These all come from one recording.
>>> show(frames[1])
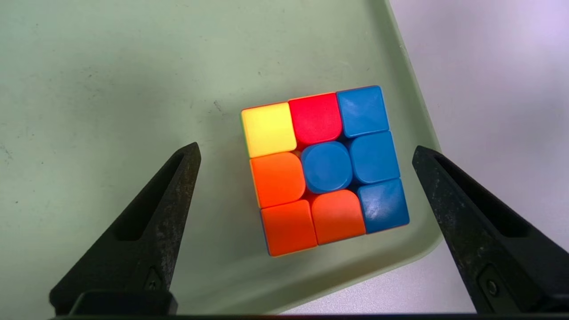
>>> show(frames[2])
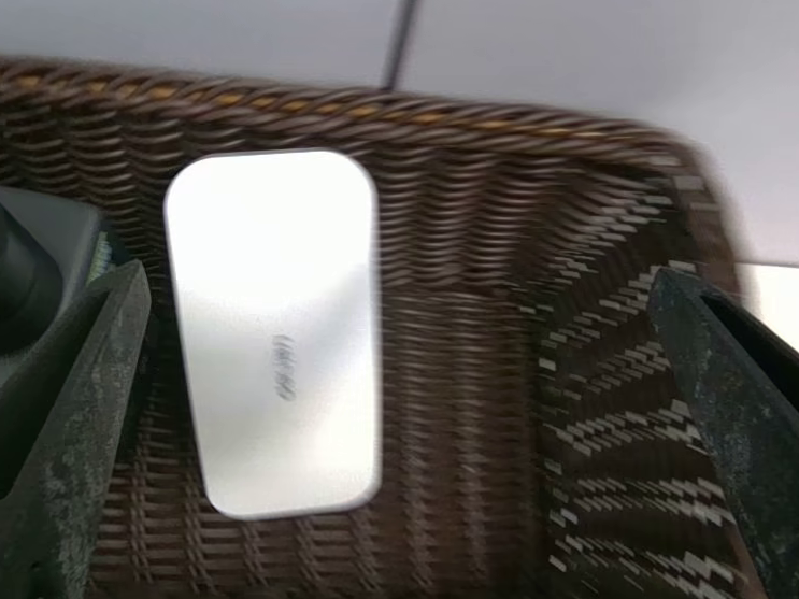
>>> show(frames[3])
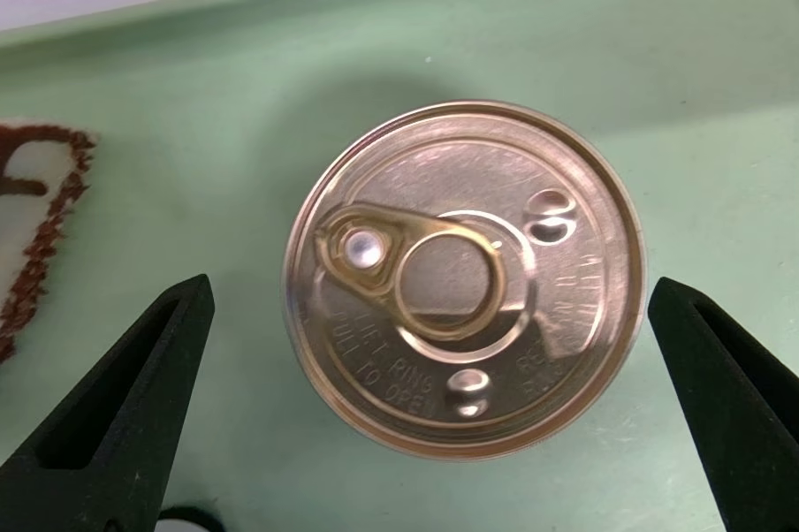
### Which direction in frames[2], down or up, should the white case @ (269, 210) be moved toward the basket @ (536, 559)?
down

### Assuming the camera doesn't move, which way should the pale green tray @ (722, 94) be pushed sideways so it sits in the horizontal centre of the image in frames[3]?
left

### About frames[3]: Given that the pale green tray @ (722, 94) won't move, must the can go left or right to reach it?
right

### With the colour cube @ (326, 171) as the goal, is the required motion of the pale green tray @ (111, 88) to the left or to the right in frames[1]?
right

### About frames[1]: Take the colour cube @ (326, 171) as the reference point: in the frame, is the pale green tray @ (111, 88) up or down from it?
up

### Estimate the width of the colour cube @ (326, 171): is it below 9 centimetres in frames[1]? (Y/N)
Y

